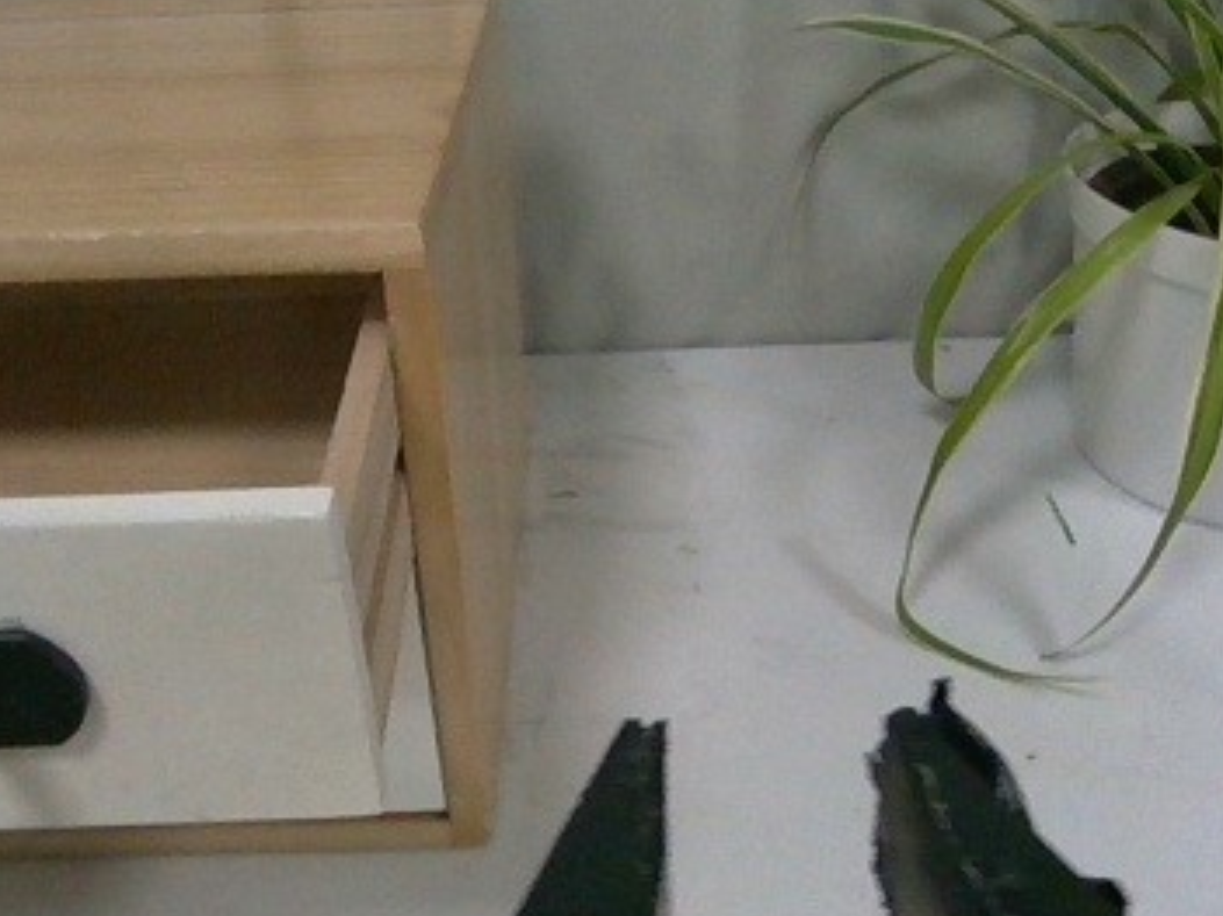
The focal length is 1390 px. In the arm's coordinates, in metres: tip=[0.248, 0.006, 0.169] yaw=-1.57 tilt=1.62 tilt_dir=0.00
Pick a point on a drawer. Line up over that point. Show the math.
Drawer: at (182, 660)
Where the gripper would land: below the picture
Offset right in the picture ≈ -0.089 m
Offset up in the picture ≈ 0.136 m
Picture right, in the arm's axes = (cos(yaw), sin(yaw)) = (cos(-1.57), sin(-1.57)) = (0.001, -1.000)
Picture up, in the arm's axes = (-sin(yaw), cos(yaw)) = (1.000, 0.001)
Move = offset right * picture right + offset up * picture up = -0.089 * (0.001, -1.000) + 0.136 * (1.000, 0.001) = (0.136, 0.089) m
Target = tip + move = (0.248, 0.006) + (0.136, 0.089) = (0.384, 0.095) m
Distance to move = sqrt(0.136^2 + 0.089^2) = 0.163 m
Lined up already (within 0.02 m)? 0.163 >= 0.02, so no
